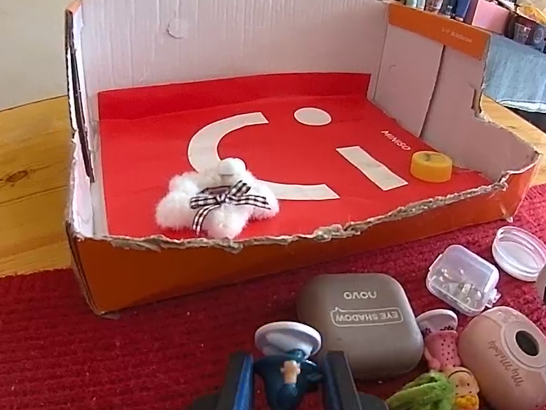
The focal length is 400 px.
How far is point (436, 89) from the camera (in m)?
0.300
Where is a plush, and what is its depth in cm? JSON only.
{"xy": [219, 205], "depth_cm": 19.1}
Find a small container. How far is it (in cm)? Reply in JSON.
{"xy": [461, 279], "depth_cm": 18.8}
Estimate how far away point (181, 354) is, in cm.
15.4
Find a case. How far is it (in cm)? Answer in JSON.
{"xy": [359, 315], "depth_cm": 15.5}
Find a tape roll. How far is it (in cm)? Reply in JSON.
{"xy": [431, 165], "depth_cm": 25.4}
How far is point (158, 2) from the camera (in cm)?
24.8
